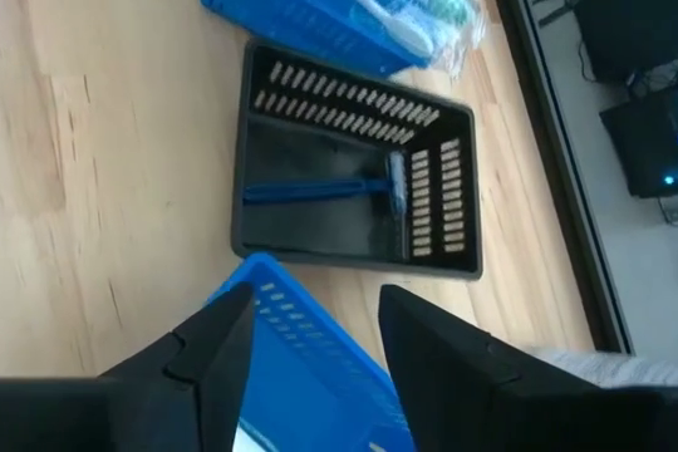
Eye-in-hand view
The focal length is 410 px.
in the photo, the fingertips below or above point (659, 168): Below.
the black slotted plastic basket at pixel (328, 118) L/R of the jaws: Right.
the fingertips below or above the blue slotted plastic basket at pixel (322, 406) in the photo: Above.
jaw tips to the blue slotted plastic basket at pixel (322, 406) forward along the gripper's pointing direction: 9 cm.
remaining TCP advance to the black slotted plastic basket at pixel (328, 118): 17 cm.
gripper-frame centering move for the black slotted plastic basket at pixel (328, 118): Right by 2 cm, up by 3 cm.
